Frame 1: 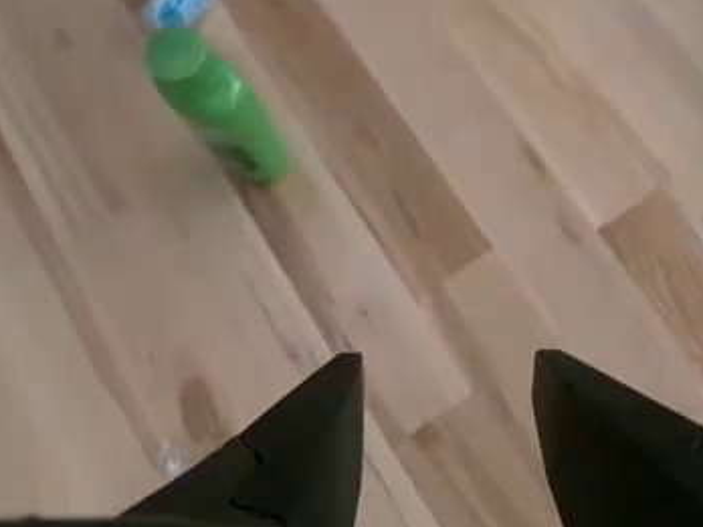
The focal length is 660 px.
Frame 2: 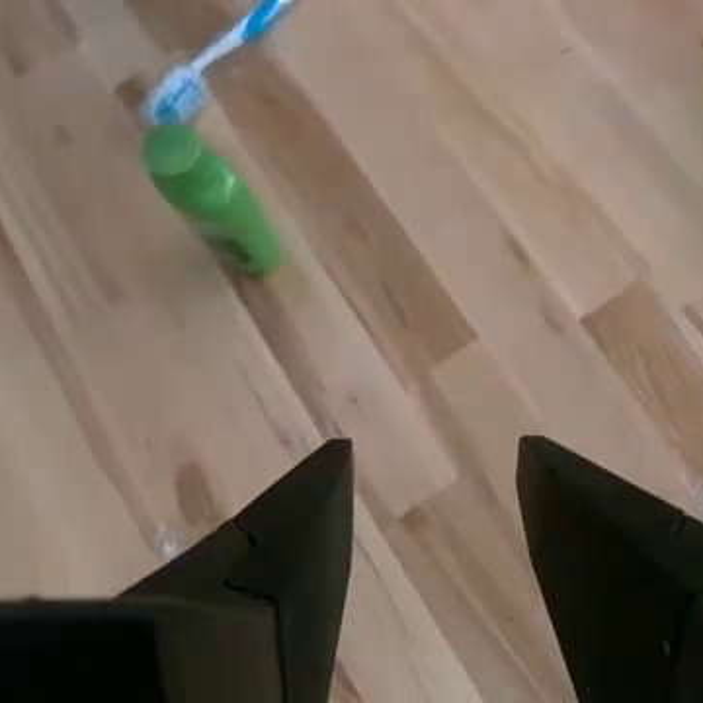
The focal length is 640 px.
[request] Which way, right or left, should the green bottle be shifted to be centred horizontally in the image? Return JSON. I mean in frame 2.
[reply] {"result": "right"}
